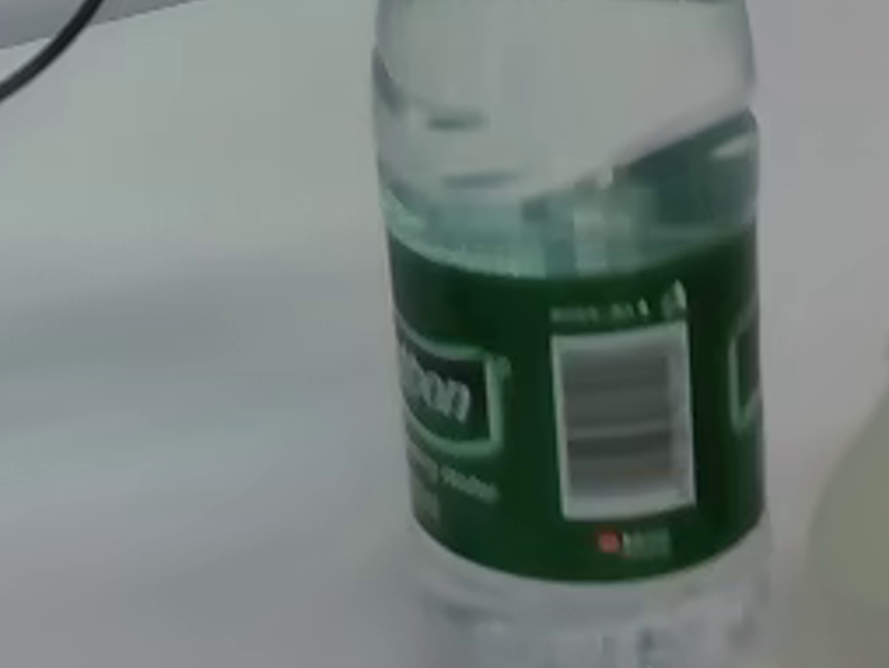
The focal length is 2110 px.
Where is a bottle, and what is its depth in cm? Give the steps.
Pixel: (579, 340)
Edge pixels: (379, 180), (753, 162)
Size in pixels = sqrt((753 - 379)**2 + (180 - 162)**2) = 374 px
True size ~ 5.7 cm
Distance = focal length * true size / size in pixels = 2110 * 5.7 / 374 = 32.2 cm
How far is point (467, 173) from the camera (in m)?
0.324
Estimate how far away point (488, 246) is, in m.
0.322
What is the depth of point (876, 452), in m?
0.363
